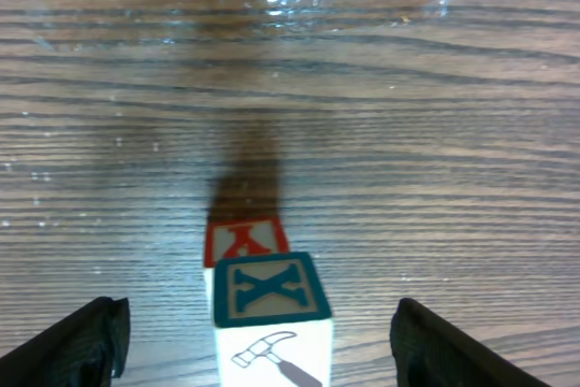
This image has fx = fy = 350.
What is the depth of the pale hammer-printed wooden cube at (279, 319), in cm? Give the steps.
Actual span ≈ 2.9 cm
Endpoints: (214, 319), (331, 319)
Span in pixels = 331 - 214 = 117 px
Depth = focal length * actual span / span in pixels = 350 * 2.9 / 117 = 8.7 cm
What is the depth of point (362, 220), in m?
0.144
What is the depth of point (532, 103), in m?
0.126
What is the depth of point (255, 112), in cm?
12.2
